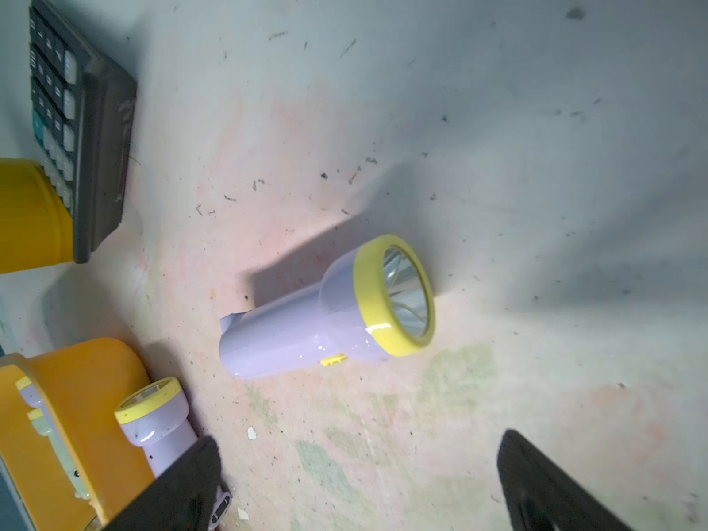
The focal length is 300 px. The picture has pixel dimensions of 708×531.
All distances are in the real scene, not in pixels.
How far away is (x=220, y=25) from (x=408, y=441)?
0.780ft

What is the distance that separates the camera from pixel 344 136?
147mm

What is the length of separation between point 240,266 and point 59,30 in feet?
0.600

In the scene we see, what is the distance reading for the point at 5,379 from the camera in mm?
310

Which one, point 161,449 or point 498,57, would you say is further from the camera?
point 161,449

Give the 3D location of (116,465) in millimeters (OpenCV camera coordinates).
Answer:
(-183, 144, 223)

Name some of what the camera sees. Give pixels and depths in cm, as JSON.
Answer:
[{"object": "lilac flashlight", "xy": [312, 325], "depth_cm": 13.2}]

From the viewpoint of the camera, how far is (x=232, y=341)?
16.6 centimetres

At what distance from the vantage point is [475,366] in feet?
0.459

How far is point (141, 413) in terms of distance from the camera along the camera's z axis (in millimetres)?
220

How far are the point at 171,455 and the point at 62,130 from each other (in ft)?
0.786

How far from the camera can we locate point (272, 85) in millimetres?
159

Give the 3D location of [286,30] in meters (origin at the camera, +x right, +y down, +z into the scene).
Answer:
(-0.033, -0.107, 0.149)

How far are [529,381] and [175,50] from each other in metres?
0.256

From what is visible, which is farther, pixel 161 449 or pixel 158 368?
pixel 158 368

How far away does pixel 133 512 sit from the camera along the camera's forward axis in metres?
0.063

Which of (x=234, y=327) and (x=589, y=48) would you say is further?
(x=234, y=327)

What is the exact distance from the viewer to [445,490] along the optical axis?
0.528 ft
